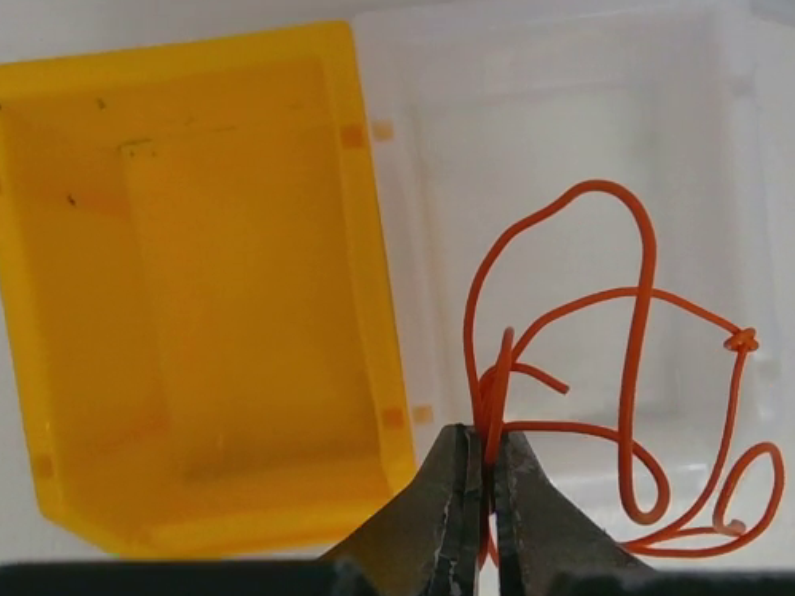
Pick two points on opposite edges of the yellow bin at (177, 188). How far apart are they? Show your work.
Physical size: about 12.2 cm
Edges: (9, 325), (386, 271)
Size in pixels = sqrt((386 - 9)^2 + (325 - 271)^2) = 381 px
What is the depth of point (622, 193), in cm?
29.3
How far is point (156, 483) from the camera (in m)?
0.277
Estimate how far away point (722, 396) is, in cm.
30.1
